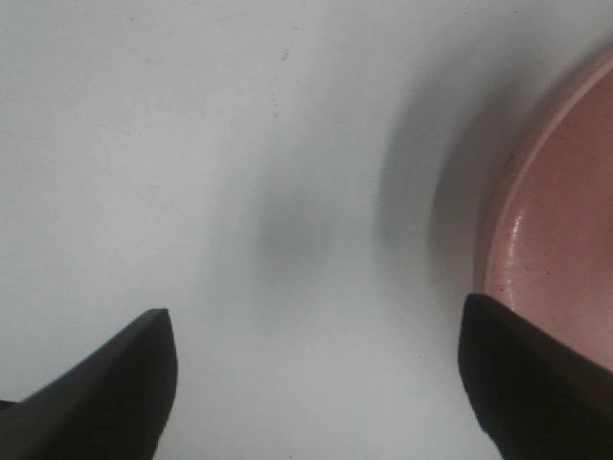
Query: How should I move, left or right, to get my gripper in line with the round pink plate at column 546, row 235?
Result: right
Query: How far is it, along the gripper's heading, from the fingertips to the round pink plate? Use cm. A rough figure will do.
Result: about 8 centimeters
